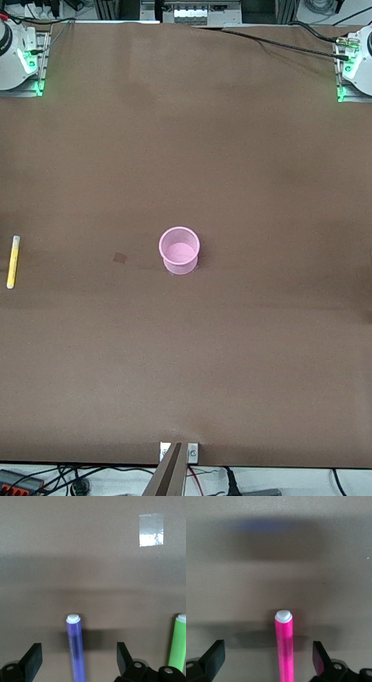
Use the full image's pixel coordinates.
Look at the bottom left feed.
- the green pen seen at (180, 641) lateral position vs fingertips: right by 113 millimetres
